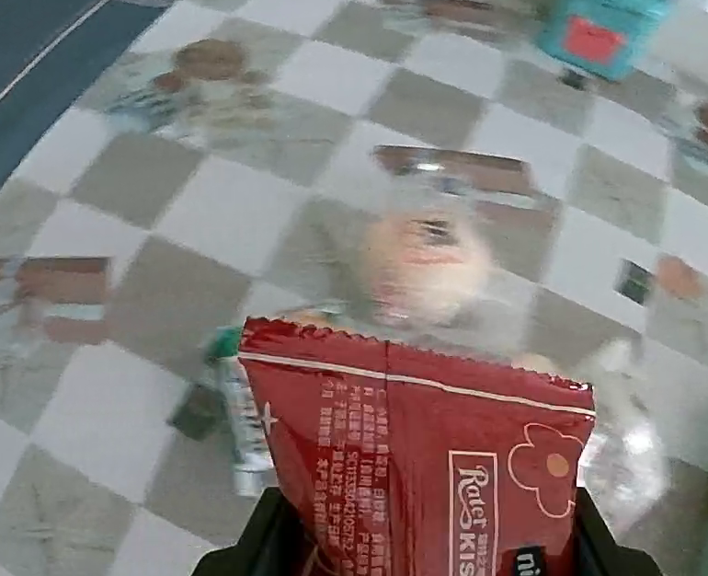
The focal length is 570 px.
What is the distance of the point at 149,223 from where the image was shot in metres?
0.291

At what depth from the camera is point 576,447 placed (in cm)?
10.2

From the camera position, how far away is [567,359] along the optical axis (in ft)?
0.883

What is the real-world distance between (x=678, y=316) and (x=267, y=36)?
1.068 ft

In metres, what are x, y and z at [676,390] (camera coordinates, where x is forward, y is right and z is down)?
(0.264, 0.173, 0.052)

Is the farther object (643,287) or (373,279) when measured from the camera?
(643,287)

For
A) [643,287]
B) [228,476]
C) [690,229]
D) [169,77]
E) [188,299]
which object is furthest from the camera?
[169,77]

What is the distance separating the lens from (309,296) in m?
0.276

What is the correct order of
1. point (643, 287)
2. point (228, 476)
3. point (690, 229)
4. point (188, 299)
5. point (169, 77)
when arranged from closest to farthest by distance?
point (228, 476)
point (188, 299)
point (643, 287)
point (690, 229)
point (169, 77)

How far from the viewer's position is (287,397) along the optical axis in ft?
0.320

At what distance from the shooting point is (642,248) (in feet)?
1.004

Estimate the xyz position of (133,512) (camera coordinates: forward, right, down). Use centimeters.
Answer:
(22.1, -10.0, 9.5)

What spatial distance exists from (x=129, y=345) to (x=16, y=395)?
6.6cm

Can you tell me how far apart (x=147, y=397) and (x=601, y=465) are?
205mm

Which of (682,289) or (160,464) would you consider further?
(682,289)

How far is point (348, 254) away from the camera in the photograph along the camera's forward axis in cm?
28.9

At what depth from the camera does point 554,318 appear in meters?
0.280

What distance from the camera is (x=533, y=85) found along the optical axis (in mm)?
368

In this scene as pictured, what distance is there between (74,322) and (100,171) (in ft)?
0.316

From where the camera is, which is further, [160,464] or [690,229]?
[690,229]

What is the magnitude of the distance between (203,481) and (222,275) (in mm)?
102

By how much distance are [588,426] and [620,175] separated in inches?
10.98

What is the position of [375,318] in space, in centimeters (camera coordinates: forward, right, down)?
(27.3, 1.0, 1.5)
